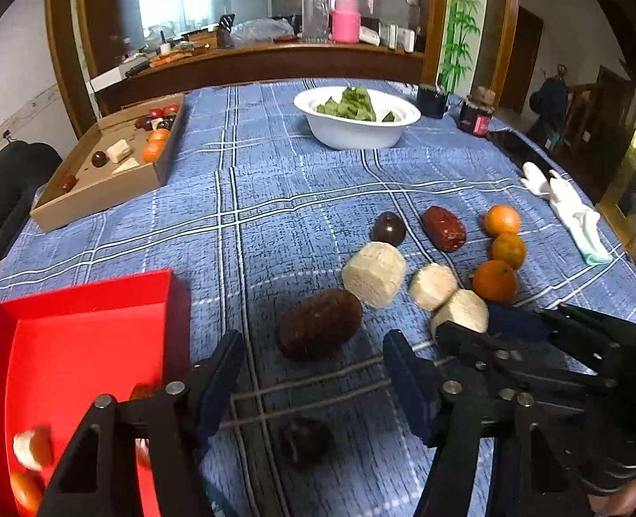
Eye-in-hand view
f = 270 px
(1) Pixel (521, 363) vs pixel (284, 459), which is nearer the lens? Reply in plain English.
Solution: I'd say pixel (521, 363).
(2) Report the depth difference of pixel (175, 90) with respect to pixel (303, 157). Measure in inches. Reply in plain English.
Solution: About 15.1 inches further away.
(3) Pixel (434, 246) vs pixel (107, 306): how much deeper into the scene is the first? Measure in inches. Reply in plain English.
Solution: By about 2.2 inches.
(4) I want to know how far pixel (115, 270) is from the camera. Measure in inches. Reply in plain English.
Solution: It's roughly 7.2 inches from the lens.
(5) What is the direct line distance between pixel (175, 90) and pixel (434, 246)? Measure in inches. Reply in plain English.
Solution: That's roughly 34.9 inches.
